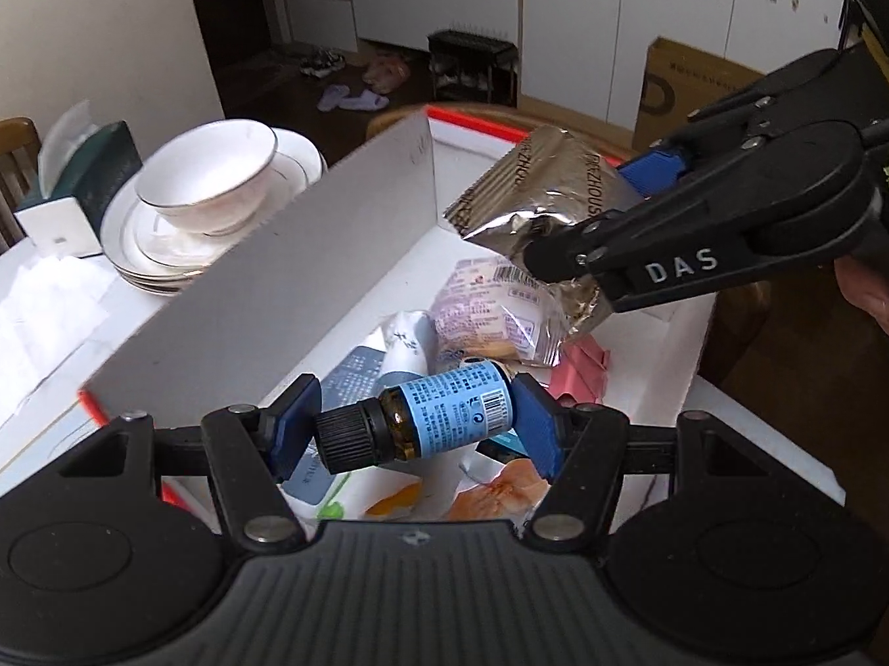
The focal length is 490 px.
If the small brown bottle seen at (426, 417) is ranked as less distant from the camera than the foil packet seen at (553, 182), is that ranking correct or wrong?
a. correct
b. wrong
a. correct

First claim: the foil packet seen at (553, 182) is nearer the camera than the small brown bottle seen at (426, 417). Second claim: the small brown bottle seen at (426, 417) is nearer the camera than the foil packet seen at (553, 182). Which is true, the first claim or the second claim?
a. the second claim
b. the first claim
a. the second claim

